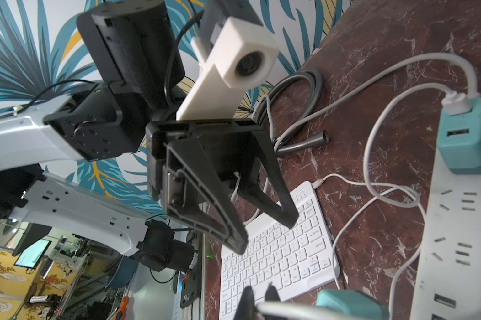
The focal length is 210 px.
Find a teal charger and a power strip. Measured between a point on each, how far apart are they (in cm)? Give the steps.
Teal charger: pixel (467, 131), depth ≈ 15.7 cm
Power strip: pixel (456, 263), depth ≈ 16.4 cm
Offset across the image ≈ 9.4 cm
Depth offset = 16.4 - 15.7 = 0.7 cm
Total distance = √(offset across the image² + depth offset²) = √(9.4² + 0.7²) = 9.4 cm
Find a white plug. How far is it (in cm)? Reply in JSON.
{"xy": [456, 104], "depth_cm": 15.6}
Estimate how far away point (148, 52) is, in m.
0.176
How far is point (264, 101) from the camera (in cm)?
57.3
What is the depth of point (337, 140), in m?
0.349
